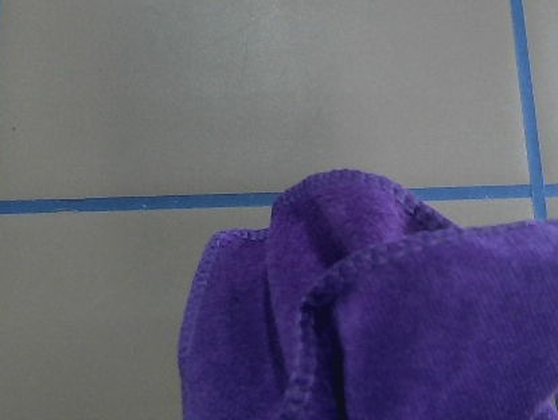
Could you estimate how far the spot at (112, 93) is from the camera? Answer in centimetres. 46.1 centimetres.
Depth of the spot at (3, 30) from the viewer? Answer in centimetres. 46.8 centimetres.
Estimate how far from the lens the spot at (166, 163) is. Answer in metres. 0.452 metres.
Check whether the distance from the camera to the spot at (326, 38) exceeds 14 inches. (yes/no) Yes.
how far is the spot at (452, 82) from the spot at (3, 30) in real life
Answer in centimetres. 33.7 centimetres.
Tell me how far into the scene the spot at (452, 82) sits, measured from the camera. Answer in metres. 0.472 metres.
